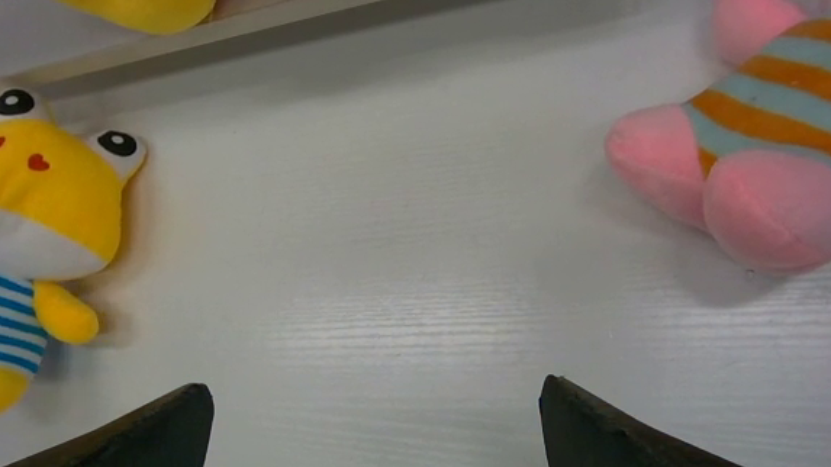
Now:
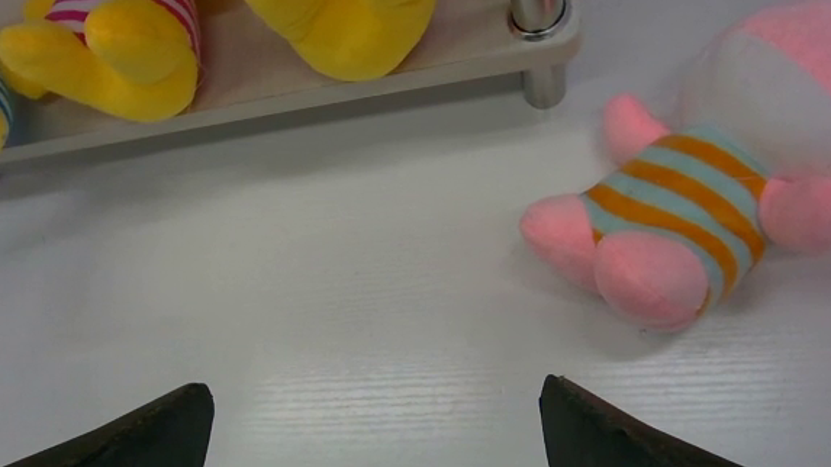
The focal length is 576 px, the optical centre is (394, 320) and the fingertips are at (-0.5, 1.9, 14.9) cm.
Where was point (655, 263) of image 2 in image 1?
[790, 193]
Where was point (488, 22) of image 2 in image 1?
out of view
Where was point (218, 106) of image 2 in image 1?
[244, 11]
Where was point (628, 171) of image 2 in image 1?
[751, 72]
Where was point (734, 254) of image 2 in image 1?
out of view
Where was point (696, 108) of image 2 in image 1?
out of view
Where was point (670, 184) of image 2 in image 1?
[813, 87]
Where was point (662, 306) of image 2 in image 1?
[795, 247]
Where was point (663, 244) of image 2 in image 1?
[802, 168]
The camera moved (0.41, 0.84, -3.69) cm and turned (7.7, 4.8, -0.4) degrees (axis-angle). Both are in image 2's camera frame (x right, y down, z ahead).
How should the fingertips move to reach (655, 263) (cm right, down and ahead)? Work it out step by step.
Same point in image 1: (790, 193)
Lens distortion: small
With the camera's turn undone = (790, 193) rotated by (-7.7, -4.8, 0.4) degrees = (717, 279)
Disparity in x = 717 - 655 = 62 px
Pixels from centre = 717 - 394 = 323 px
Depth = (focal length * move right - pixels from centre * move ahead) / disparity = (576 * 0.41 - 323 * (-3.69)) / 62 = (236.16 - (-1191.87)) / 62 = 1428.03 / 62 = 23.0 cm
Right of the camera = (x - centre x) * depth / focal length = (655 - 394) * 23.0 / 576 = 10.4 cm
Down from the camera = (y - centre y) * depth / focal length = (263 - 320) * 23.0 / 576 = -2.3 cm
From the fingertips = (right, down, depth) - fingertips = (10.4, -2.3, 23.0) - (-0.5, 1.9, 14.9) = (10.9, -4.2, 8.1) cm
If I closed now, would that point be between the fingertips? no
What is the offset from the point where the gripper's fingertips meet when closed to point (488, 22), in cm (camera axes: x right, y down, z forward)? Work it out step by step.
Same point in image 1: out of view, so can't triangulate
Depth by eye: about 29.0 cm
Right of the camera: about 4.8 cm
Down from the camera: about -15.2 cm
From the fingertips = (right, down, depth) - fingertips = (4.8, -15.2, 29.0) - (-0.5, 1.9, 14.9) = (5.3, -17.1, 14.1) cm
If I closed now, would that point be between the fingertips? no
